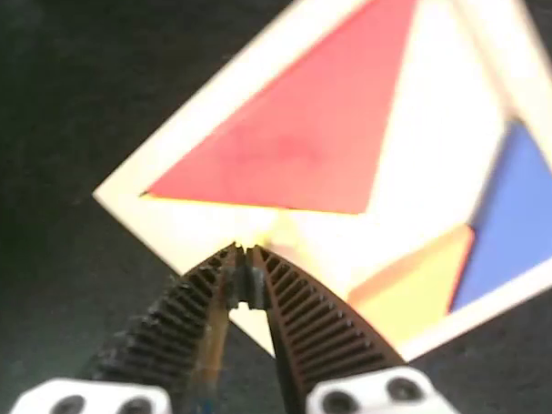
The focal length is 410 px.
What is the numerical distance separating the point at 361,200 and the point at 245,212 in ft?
0.12

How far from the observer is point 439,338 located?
0.15 m

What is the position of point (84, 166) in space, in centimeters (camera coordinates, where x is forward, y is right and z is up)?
(12.6, -5.8, 1.2)

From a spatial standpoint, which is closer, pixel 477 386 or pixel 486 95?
pixel 486 95

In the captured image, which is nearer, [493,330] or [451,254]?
[451,254]

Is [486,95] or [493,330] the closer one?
[486,95]

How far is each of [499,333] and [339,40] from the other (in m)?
0.13

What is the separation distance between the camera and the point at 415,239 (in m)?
0.14

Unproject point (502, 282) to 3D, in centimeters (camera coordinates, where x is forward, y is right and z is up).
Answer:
(14.2, 7.7, -2.6)

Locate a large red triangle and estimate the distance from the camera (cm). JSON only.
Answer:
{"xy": [296, 136], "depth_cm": 11.9}

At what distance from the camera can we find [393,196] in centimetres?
13.2

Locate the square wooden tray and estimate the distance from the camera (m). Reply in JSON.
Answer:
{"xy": [161, 223], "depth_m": 0.134}

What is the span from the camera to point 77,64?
11.2 centimetres

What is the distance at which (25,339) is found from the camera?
0.523ft

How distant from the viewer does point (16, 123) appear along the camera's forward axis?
12.0 cm

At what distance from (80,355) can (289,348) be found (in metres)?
0.11

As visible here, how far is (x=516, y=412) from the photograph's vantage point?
0.609 feet

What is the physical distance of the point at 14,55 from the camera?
111 millimetres

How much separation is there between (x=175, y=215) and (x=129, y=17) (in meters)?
0.06
